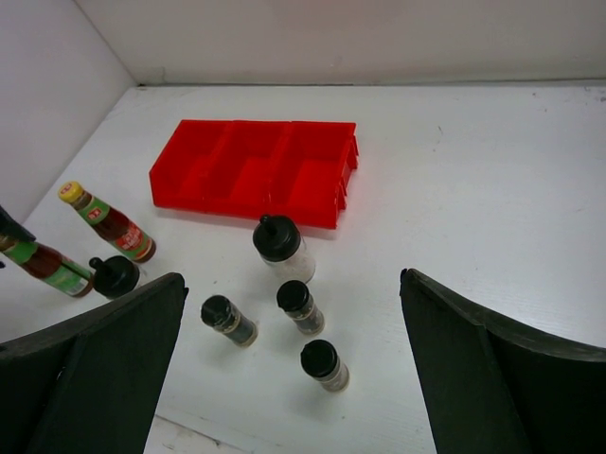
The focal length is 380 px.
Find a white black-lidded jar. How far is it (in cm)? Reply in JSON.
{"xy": [278, 241], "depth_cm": 49.0}
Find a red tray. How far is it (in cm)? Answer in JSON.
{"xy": [244, 169], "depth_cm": 72.6}
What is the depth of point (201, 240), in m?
0.666
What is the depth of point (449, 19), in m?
0.655
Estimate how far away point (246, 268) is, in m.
0.612
